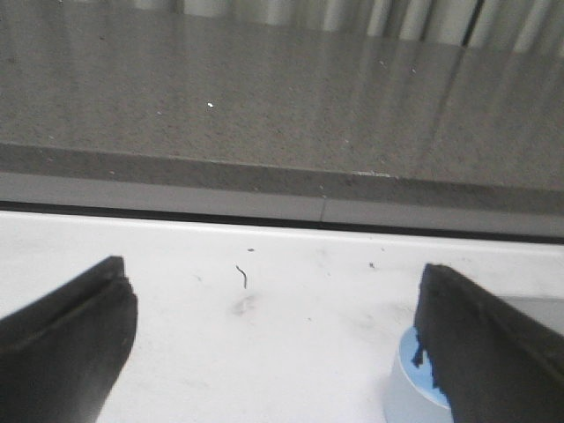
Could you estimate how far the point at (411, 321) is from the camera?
about 46.0 centimetres
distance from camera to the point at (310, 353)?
about 41.3 centimetres
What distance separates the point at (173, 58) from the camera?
about 75.2 centimetres
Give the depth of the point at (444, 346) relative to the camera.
about 9.3 centimetres
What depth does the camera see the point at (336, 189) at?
about 52.2 centimetres
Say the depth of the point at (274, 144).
about 54.3 centimetres
